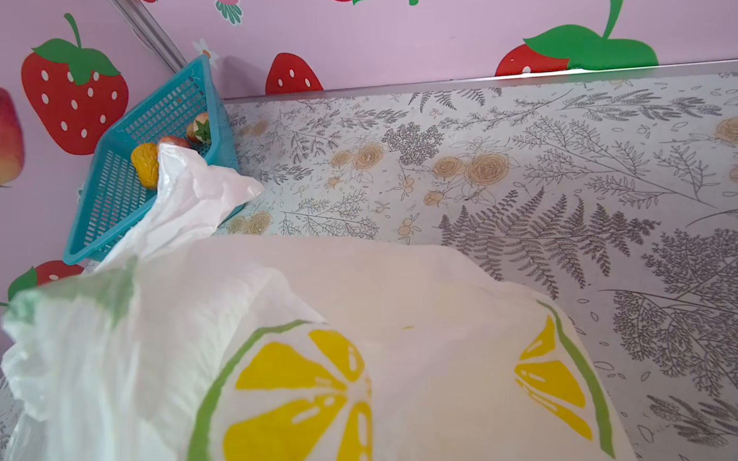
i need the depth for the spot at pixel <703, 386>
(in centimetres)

22.8 cm

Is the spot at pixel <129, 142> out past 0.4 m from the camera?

yep

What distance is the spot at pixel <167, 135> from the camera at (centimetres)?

67.4 cm

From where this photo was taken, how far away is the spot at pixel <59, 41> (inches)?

22.9 in

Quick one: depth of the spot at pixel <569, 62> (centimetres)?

42.3 cm

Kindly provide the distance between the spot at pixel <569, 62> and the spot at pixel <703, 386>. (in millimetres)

323 mm

